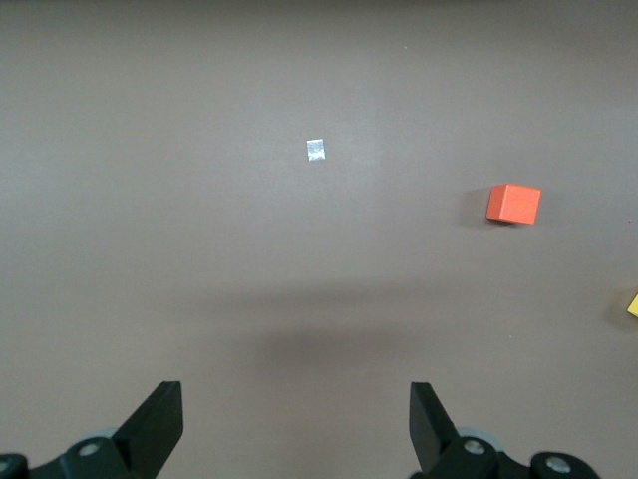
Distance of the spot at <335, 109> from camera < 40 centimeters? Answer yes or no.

no

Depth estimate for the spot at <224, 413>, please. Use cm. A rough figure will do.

61 centimeters

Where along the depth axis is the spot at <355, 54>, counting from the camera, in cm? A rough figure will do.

56 centimeters

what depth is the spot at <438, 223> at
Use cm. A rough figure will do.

58 centimeters

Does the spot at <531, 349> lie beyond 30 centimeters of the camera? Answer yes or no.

yes

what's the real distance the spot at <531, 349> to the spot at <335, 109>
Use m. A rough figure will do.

0.48 meters

